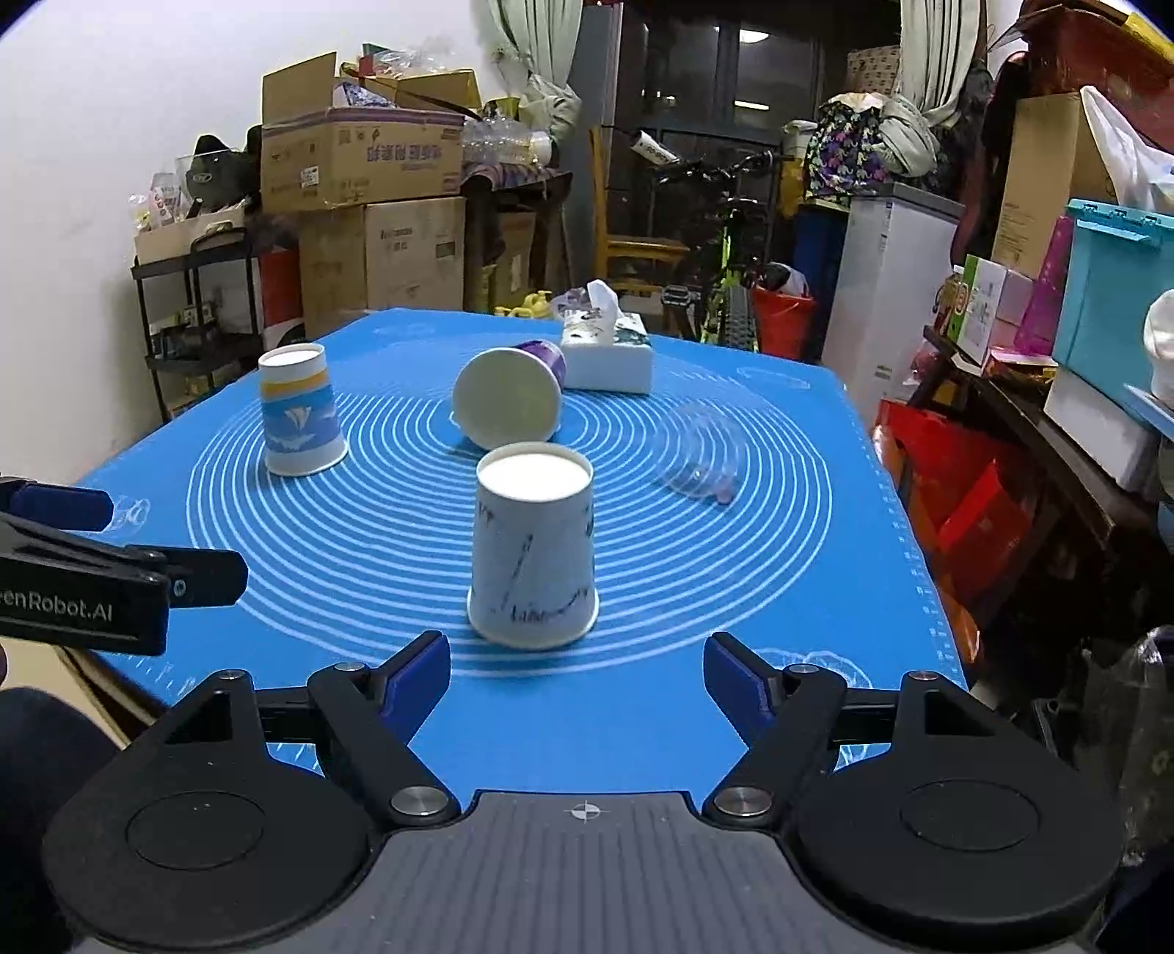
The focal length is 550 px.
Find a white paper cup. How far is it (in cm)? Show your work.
Position in the image: (532, 594)
Edges: (532, 442), (532, 649)
Size in the image = 649 − 442 = 207 px
Real size ≈ 9.7 cm
Distance = focal length × real size / size in the image = 550 × 9.7 / 207 = 25.8 cm
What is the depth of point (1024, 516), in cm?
65.3
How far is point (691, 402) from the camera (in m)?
0.527
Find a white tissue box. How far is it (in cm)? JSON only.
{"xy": [605, 359], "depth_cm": 51.2}
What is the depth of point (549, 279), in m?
2.073
